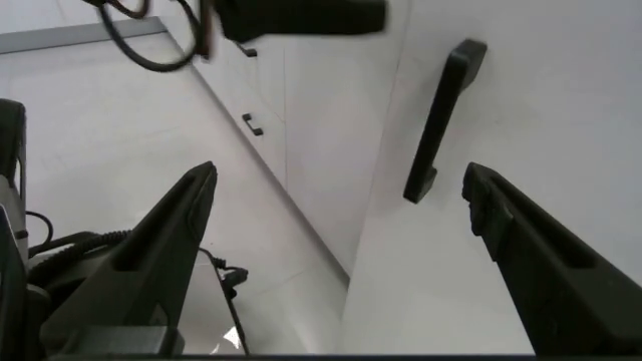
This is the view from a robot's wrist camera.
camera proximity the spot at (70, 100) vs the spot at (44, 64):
spot at (70, 100)
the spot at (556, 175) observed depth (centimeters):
24.4
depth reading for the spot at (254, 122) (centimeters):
93.3
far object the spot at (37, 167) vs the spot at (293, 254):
spot at (37, 167)
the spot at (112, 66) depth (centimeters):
154.1
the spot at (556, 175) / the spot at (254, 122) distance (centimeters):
79.3
